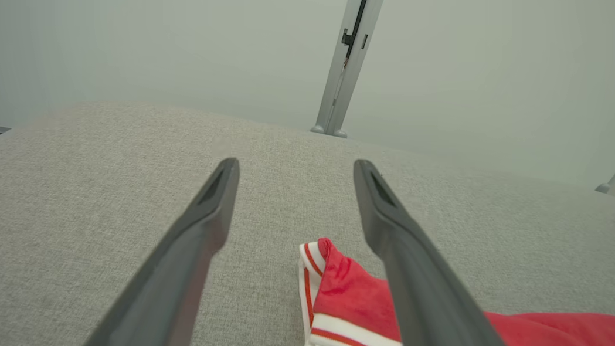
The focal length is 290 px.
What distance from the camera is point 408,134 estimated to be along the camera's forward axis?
84.8 cm

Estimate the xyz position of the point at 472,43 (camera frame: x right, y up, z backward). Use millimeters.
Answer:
(411, 324, -711)

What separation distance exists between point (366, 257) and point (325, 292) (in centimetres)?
8.4

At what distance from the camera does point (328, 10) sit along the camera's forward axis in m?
0.65

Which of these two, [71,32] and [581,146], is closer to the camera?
[71,32]

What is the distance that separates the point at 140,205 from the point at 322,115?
2.023ft

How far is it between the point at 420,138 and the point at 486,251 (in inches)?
23.41

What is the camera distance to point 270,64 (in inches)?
28.11

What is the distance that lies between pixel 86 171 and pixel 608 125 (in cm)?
129.2

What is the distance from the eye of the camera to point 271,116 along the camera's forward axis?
31.15 inches

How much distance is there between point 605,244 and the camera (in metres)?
0.39

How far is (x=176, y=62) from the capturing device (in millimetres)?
692

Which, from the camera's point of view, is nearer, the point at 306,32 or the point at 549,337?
the point at 549,337

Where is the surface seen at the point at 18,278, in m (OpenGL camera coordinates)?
(-0.198, -0.073, -0.180)

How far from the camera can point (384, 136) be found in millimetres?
849

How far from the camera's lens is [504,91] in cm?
78.8

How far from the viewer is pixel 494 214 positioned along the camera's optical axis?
374 millimetres

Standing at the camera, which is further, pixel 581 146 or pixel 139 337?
pixel 581 146

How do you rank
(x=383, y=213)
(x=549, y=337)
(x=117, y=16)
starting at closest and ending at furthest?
(x=383, y=213)
(x=549, y=337)
(x=117, y=16)

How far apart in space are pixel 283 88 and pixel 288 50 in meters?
0.10

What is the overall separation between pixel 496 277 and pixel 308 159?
0.23 meters

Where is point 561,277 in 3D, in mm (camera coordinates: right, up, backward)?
(259, -106, -306)

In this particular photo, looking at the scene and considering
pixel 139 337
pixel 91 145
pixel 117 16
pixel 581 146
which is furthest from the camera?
pixel 581 146
